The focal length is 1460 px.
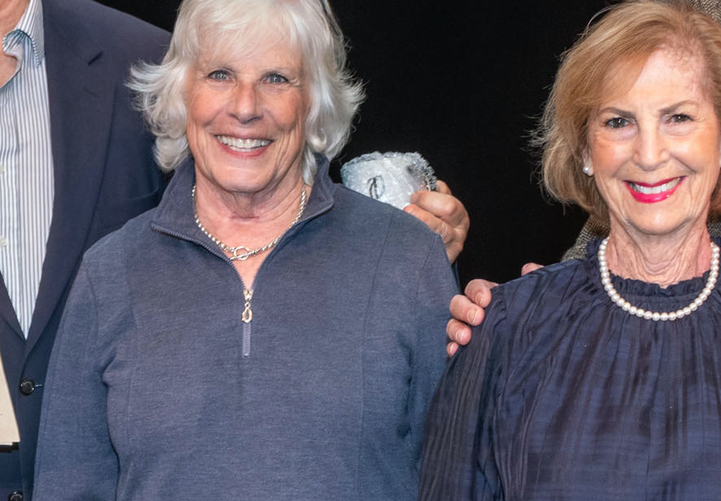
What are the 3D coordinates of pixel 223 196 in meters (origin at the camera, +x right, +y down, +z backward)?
(-0.19, -0.08, -2.04)

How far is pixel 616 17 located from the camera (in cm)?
181

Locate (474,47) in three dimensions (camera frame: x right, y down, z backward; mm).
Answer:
(350, -622, -4430)

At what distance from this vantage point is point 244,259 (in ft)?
6.64

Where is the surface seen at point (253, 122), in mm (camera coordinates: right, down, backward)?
(-146, -175, -1990)

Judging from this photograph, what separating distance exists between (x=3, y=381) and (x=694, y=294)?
0.94m

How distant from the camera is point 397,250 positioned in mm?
2040

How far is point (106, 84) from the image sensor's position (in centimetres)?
229

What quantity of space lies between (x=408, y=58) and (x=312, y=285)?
257cm

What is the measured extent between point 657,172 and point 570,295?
7.5 inches

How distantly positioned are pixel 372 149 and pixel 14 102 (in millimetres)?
2372

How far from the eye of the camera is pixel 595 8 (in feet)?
14.4

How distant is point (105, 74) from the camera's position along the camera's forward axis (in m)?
2.30

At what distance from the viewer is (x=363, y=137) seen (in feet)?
14.9

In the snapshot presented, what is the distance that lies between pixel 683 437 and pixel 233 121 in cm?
74

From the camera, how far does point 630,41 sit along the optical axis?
5.82ft

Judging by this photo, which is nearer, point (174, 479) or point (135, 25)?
point (174, 479)

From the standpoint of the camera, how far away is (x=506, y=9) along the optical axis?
4406 millimetres

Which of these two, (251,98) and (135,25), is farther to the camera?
(135,25)

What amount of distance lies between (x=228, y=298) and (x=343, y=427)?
23 centimetres

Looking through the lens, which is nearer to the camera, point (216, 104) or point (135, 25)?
point (216, 104)
